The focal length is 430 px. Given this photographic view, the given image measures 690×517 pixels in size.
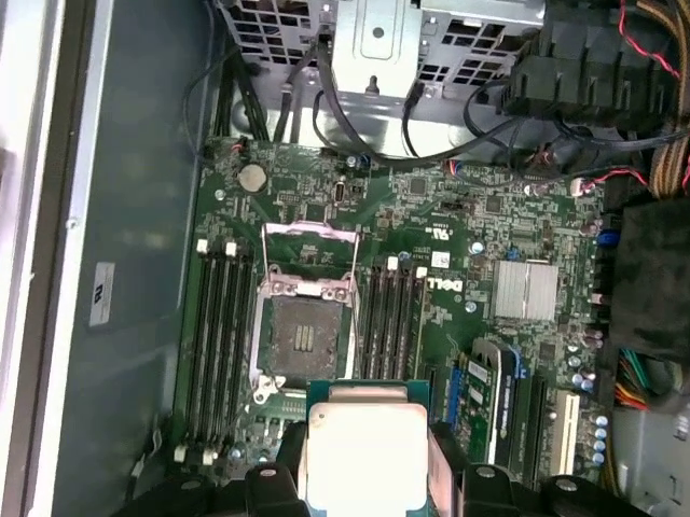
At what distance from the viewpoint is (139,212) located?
0.237 m

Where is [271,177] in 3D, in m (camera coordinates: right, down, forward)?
(-0.055, -0.066, 0.323)

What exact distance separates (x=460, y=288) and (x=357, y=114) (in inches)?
6.23

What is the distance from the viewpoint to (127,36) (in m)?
0.191

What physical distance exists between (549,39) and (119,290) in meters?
0.281

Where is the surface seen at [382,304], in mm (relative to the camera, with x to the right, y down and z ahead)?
(28, 29, 317)

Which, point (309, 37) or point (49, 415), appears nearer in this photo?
point (49, 415)

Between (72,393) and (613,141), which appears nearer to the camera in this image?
(72,393)

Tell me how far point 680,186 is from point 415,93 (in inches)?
7.45

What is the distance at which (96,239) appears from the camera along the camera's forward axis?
0.195m

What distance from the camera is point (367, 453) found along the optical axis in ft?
0.495

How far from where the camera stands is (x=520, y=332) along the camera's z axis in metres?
0.323

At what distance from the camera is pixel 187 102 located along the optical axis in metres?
0.284

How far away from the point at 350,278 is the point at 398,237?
48mm

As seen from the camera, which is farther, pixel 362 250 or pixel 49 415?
pixel 362 250

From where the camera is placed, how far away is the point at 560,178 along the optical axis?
1.058ft

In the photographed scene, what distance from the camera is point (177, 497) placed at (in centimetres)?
9.6

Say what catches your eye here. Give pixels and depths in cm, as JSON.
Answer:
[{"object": "motherboard", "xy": [453, 215], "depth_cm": 32.4}]
